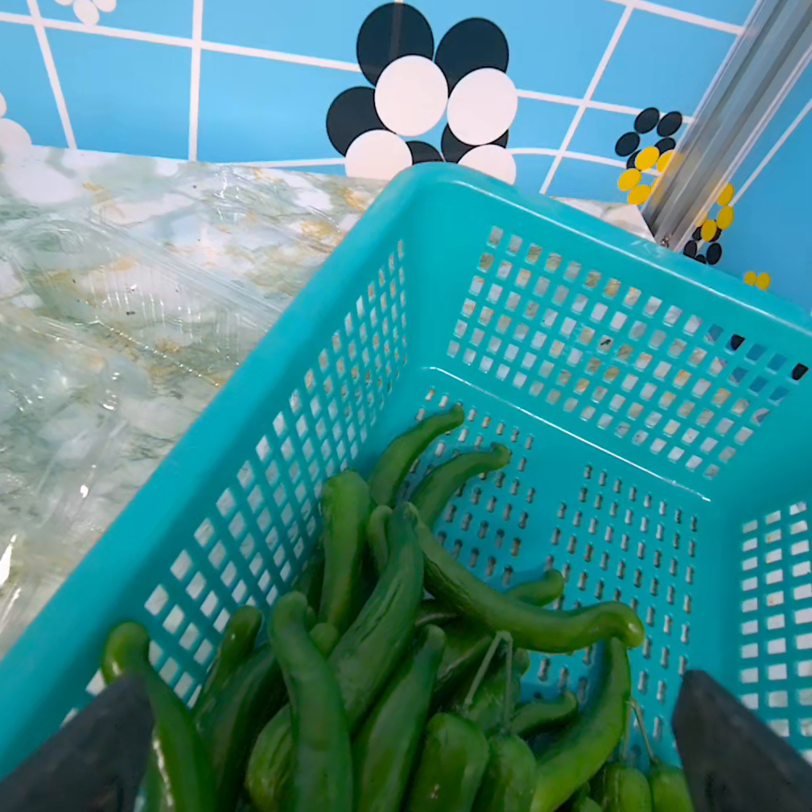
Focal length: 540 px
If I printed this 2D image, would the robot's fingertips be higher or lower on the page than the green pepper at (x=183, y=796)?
The robot's fingertips are higher in the 2D image.
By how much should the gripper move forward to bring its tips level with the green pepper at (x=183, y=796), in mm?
About 10 millimeters.
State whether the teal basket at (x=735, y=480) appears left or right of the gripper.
Right, that's it.
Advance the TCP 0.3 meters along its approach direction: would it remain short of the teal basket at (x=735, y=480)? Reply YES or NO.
NO.
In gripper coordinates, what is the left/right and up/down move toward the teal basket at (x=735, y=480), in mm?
Move 188 millimeters right and 85 millimeters down.
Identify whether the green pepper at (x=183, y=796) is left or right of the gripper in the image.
Left, as far as I can tell.
